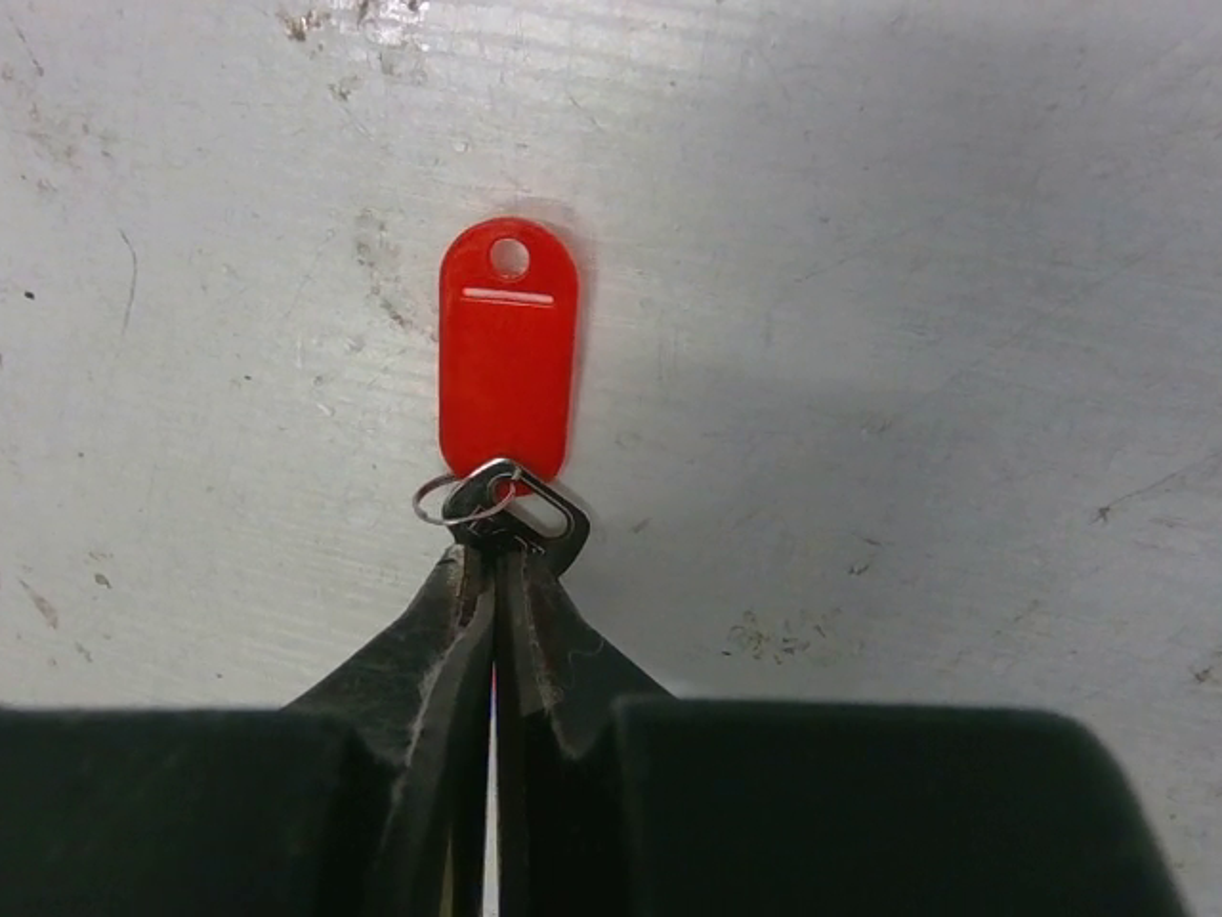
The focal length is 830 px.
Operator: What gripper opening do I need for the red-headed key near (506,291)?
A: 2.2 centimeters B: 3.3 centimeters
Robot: A
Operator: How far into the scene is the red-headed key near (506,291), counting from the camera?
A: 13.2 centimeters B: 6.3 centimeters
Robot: A
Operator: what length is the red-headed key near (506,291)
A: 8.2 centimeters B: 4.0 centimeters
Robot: B
